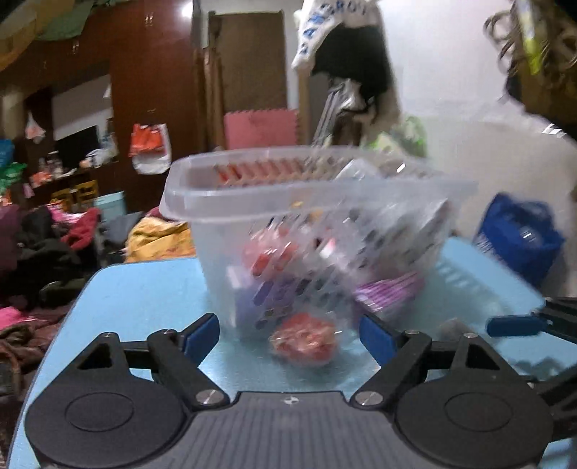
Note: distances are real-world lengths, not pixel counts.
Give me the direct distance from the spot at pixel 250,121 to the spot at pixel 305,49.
The spot at pixel 250,121 and the spot at pixel 305,49 are 1.62 metres apart.
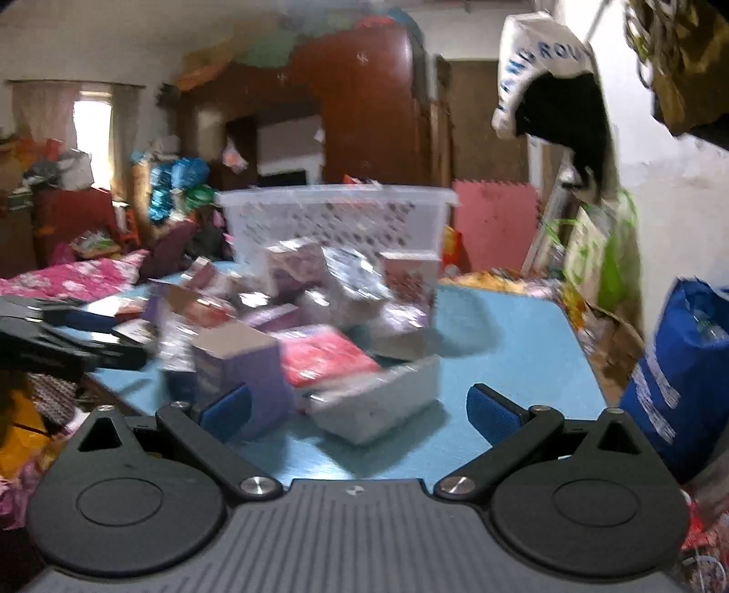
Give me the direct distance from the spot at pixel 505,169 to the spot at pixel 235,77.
The spot at pixel 505,169 and the spot at pixel 235,77 are 2.68 metres apart.
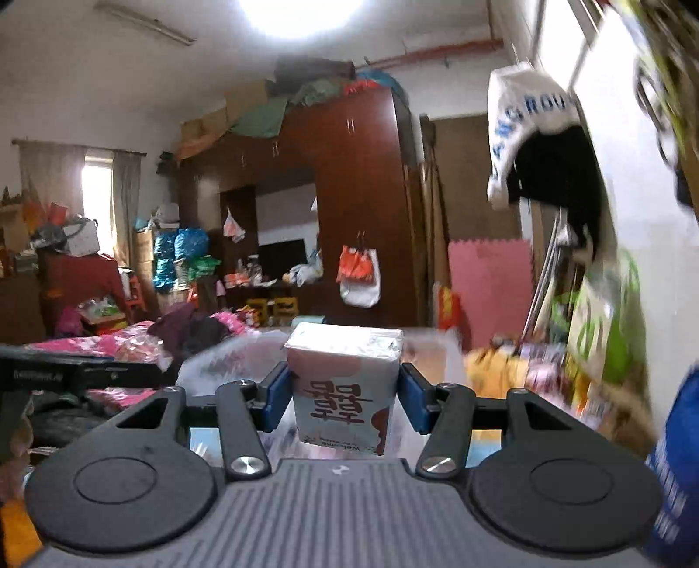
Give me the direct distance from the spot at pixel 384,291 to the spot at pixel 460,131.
The spot at pixel 384,291 and the spot at pixel 460,131 are 1.62 metres apart.
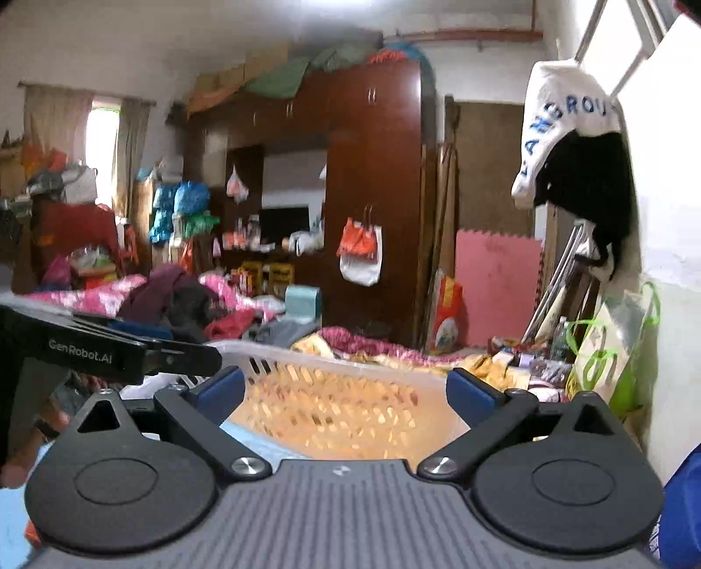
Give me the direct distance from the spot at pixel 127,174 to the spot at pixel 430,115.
The spot at pixel 127,174 and the spot at pixel 430,115 are 3.21 metres apart.
